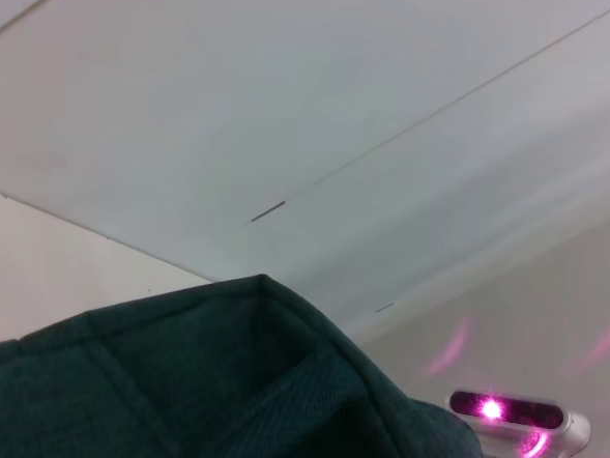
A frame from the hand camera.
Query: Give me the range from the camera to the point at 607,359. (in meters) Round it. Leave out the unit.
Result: 1.46
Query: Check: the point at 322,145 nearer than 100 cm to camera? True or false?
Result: true
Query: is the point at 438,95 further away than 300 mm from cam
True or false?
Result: true
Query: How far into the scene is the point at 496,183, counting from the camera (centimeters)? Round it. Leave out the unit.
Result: 93
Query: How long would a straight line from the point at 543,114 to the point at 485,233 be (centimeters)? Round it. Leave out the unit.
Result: 41
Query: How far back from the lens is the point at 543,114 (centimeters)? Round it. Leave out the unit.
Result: 77
